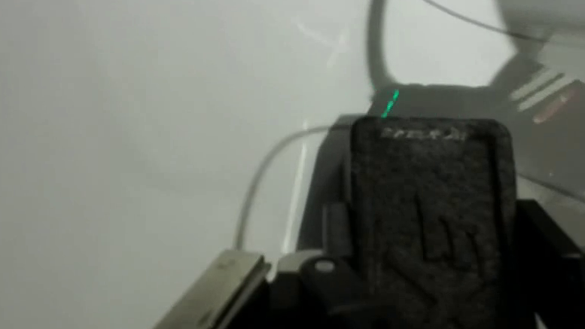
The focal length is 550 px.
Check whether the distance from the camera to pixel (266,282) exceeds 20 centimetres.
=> no
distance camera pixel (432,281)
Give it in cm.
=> 14.2 centimetres from the camera.
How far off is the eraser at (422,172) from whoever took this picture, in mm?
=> About 160 millimetres.
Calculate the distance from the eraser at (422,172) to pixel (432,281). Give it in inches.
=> 1.3 inches or so.
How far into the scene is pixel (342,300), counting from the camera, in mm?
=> Roughly 103 millimetres from the viewpoint.
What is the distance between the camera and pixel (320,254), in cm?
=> Pixel (320,254) sits about 12.6 centimetres away.
